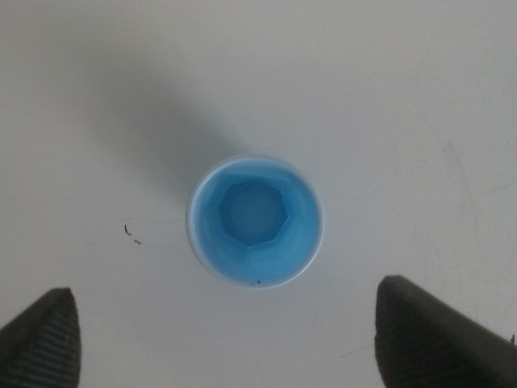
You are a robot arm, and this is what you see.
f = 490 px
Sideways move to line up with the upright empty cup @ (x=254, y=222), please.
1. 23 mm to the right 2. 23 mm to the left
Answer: 1
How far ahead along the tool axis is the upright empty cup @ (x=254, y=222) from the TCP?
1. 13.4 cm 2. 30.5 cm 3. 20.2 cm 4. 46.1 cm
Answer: 3
